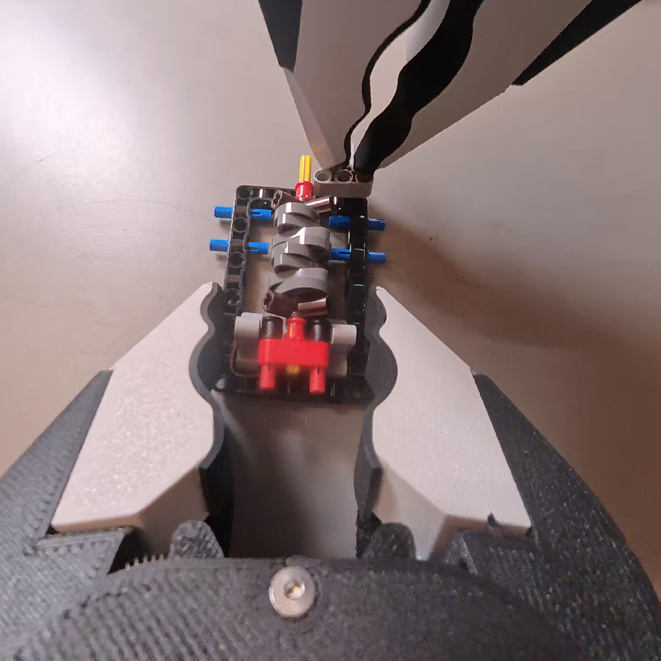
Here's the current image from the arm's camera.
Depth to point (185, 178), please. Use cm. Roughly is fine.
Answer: about 17 cm
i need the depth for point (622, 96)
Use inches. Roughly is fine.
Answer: about 8 in
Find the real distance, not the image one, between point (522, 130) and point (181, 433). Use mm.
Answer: about 212 mm
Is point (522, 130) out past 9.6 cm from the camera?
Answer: yes
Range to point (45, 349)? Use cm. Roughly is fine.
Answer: about 14 cm
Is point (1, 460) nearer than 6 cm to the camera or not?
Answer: no
